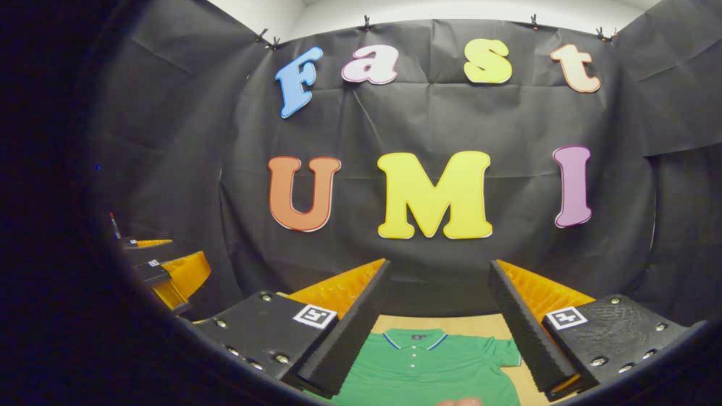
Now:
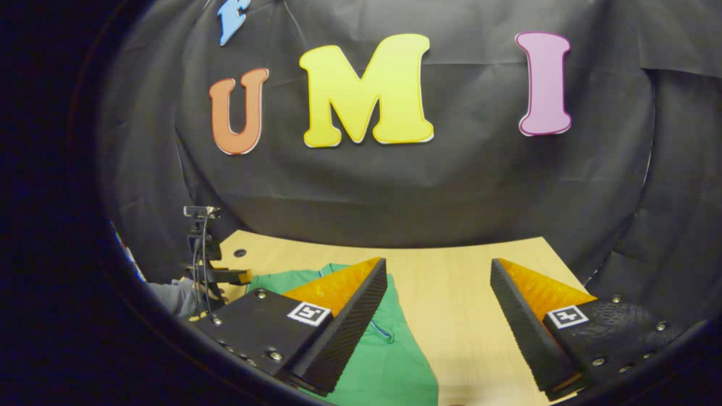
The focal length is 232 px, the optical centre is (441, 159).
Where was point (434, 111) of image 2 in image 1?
[492, 214]
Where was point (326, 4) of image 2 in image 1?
[399, 108]
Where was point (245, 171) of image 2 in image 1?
[305, 245]
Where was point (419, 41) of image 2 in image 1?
[482, 159]
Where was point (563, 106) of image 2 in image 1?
[585, 203]
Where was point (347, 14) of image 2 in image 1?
[421, 123]
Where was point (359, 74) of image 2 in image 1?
[433, 183]
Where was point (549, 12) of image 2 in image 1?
[574, 124]
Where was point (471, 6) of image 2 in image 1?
[517, 124]
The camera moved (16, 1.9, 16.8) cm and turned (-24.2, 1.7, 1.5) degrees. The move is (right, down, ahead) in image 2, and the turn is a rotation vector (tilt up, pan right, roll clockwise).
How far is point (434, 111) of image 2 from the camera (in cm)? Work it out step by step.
In image 1: (492, 214)
Lens distortion: too large to triangulate
Depth ≈ 55.3 cm
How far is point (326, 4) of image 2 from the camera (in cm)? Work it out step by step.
In image 1: (399, 108)
Lens distortion: too large to triangulate
Depth ≈ 48.0 cm
